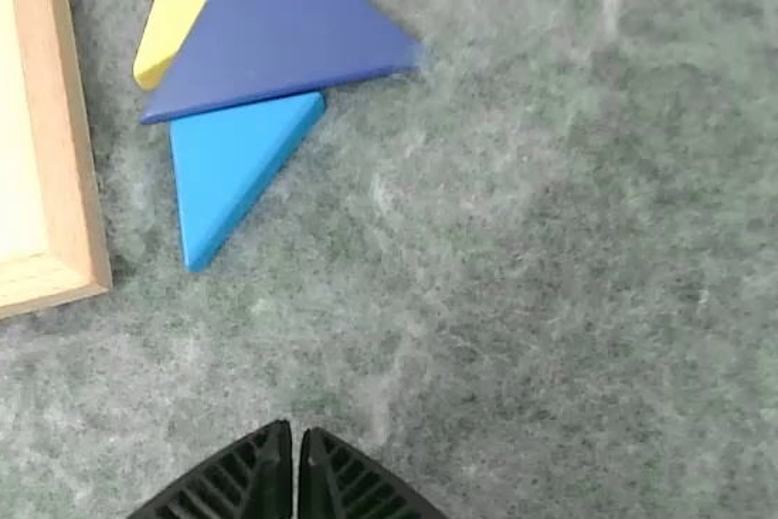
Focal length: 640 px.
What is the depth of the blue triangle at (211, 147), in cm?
14.7
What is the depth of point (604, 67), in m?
0.133
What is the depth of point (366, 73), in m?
0.141
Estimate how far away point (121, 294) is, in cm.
14.9
